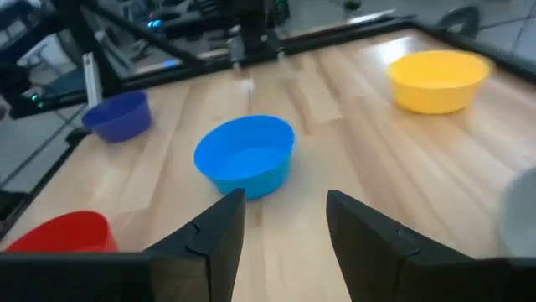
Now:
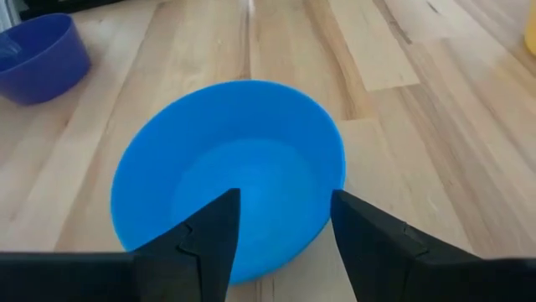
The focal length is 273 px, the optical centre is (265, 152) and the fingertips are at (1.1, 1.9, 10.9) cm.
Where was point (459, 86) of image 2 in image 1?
[363, 119]
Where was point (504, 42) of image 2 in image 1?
[387, 100]
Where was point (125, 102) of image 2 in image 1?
[178, 138]
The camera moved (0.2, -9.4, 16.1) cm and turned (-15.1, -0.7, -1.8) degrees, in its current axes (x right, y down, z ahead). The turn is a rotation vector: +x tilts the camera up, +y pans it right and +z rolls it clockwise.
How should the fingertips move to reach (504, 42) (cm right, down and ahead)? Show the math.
In image 1: (387, 100)
Lens distortion: small
With the camera's turn undone = (387, 100) rotated by (15.1, 0.7, 1.8) degrees = (405, 23)
Parallax in x = 405 - 504 = -99 px
Pixels from centre = 405 - 265 = 140 px
Depth = (focal length * move right - pixels from centre * move ahead) / parallax = (273 * 0.2 - 140 * 16.1) / (-99) = (54.6 - 2254) / (-99) = -2199.4 / (-99) = 22.2 cm
Right of the camera ≈ 19.7 cm
Down from the camera ≈ -9.1 cm
Offset = (right, down, depth) - fingertips = (19.7, -9.1, 22.2) - (1.1, 1.9, 10.9) = (18.6, -11.0, 11.3) cm
If I closed now, would that point be between the fingertips? no
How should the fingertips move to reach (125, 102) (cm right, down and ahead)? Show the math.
In image 1: (178, 138)
Lens distortion: small
With the camera's turn undone = (178, 138) rotated by (15.1, 0.7, 1.8) degrees = (179, 60)
Parallax in x = 179 - 125 = 54 px
Pixels from centre = 179 - 265 = -86 px
Depth = (focal length * move right - pixels from centre * move ahead) / parallax = (273 * 0.2 - (-86) * 16.1) / 54 = (54.6 - (-1384.6)) / 54 = 1439.2 / 54 = 26.7 cm
Right of the camera ≈ -13.9 cm
Down from the camera ≈ -4.9 cm
Offset = (right, down, depth) - fingertips = (-13.9, -4.9, 26.7) - (1.1, 1.9, 10.9) = (-15.0, -6.8, 15.8) cm
If I closed now, would that point be between the fingertips? no
